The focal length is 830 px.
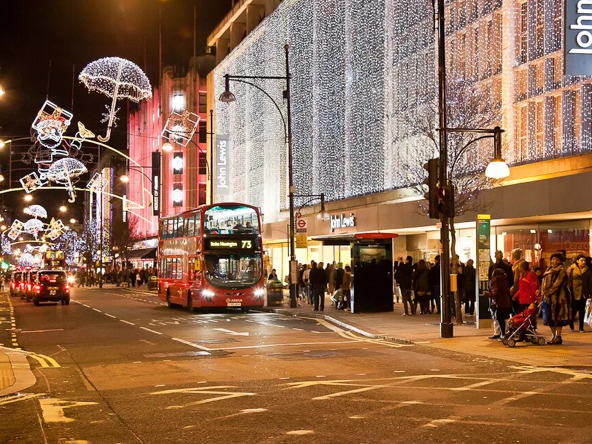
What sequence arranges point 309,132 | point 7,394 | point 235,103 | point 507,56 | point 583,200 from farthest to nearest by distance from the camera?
1. point 235,103
2. point 309,132
3. point 507,56
4. point 583,200
5. point 7,394

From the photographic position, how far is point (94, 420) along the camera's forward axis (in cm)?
970

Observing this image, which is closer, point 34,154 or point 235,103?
point 34,154

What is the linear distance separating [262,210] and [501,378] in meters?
46.1

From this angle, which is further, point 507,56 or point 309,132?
point 309,132

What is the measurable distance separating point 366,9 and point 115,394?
1316 inches

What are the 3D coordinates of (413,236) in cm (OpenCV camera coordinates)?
(580, 73, 4077)

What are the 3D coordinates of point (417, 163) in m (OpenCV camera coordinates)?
(4.80, -2.29, 32.59)

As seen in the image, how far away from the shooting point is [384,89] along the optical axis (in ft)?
130

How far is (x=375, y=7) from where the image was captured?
40828mm

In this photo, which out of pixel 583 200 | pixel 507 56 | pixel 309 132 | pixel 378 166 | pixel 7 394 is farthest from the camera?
pixel 309 132

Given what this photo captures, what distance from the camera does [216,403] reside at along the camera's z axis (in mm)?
10599

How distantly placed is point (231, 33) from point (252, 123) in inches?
532

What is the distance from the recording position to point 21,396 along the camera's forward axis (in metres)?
11.9

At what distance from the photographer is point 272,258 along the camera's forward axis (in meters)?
60.4

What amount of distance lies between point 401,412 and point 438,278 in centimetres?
1656

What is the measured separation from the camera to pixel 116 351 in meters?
17.8

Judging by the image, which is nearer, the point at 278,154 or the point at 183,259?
the point at 183,259

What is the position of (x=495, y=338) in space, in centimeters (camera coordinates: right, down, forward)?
(431, 252, 1794)

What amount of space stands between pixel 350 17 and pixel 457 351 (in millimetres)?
30483

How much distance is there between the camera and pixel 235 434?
860 cm

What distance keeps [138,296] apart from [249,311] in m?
21.3

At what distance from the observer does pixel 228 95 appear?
3212 cm
